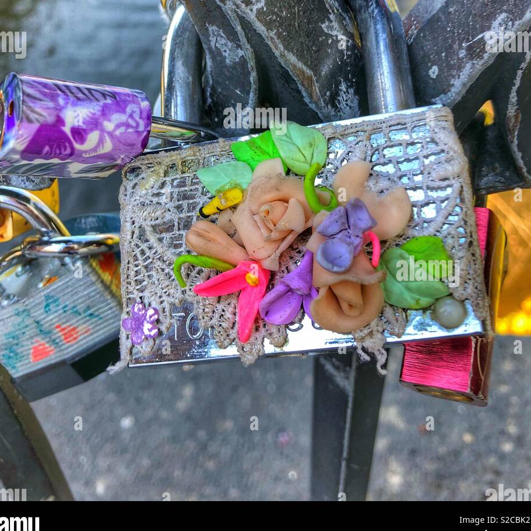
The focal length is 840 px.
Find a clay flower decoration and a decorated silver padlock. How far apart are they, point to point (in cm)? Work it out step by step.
Clay flower decoration: pixel (345, 235), depth ≈ 14.8 cm
Decorated silver padlock: pixel (306, 221), depth ≈ 16.0 cm
Gap in the image plane ≈ 0.6 cm
Depth gap = 16.0 − 14.8 = 1.2 cm
Distance = √(gap in the image plane² + depth gap²) = √(0.6² + 1.2²) = 1.3 cm
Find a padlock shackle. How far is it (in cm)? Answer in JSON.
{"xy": [373, 27], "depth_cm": 17.9}
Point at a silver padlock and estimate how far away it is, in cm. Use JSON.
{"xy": [368, 139], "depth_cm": 16.9}
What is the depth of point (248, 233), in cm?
16.1
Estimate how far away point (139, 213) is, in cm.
18.4
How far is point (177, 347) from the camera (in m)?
0.171
